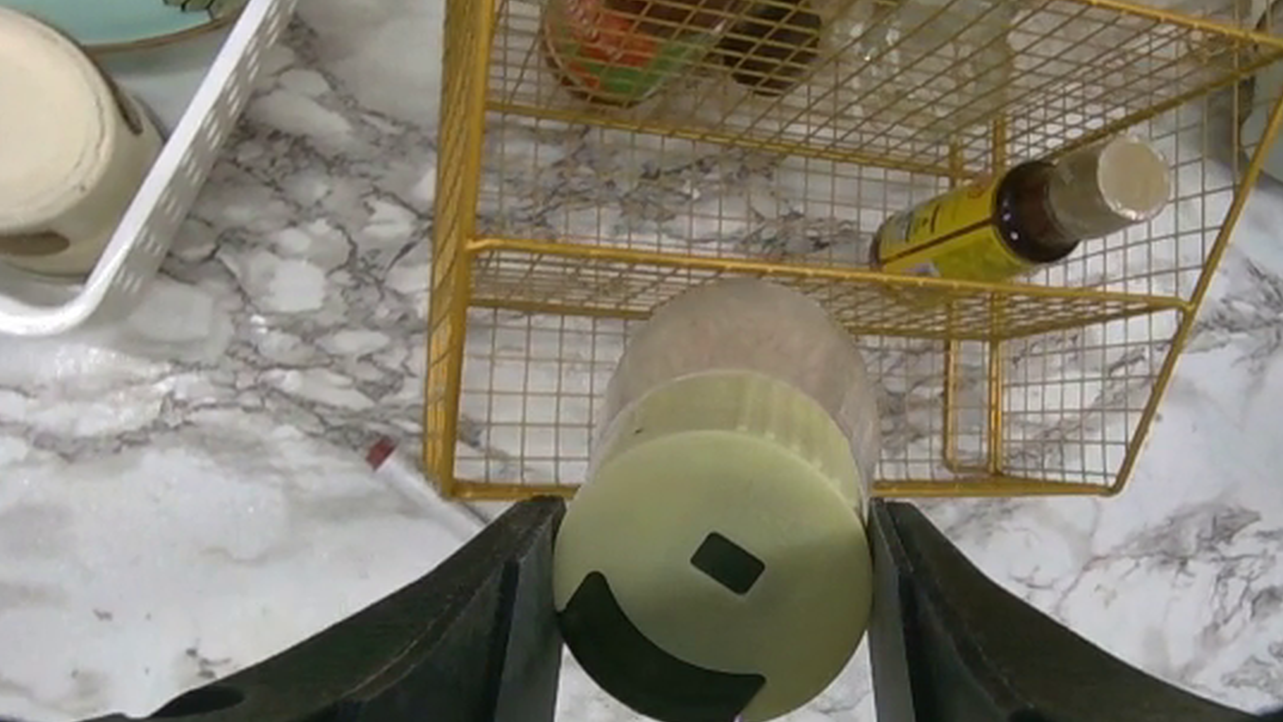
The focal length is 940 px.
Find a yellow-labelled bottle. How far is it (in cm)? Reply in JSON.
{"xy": [1004, 225], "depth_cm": 32.6}
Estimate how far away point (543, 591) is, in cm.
12.3
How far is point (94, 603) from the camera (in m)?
0.343
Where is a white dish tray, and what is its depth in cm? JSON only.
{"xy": [175, 178], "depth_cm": 29.7}
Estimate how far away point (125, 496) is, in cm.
34.7
